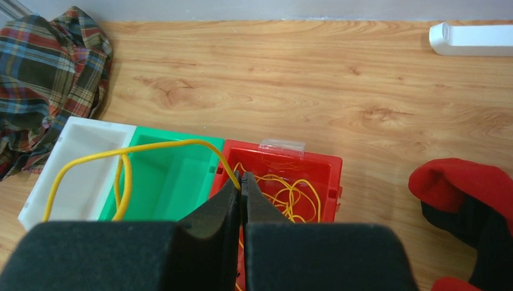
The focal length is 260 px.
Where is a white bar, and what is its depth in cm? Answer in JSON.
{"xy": [472, 38], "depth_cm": 30.4}
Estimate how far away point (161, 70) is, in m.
0.454
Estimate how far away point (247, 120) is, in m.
0.369
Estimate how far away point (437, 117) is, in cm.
30.1
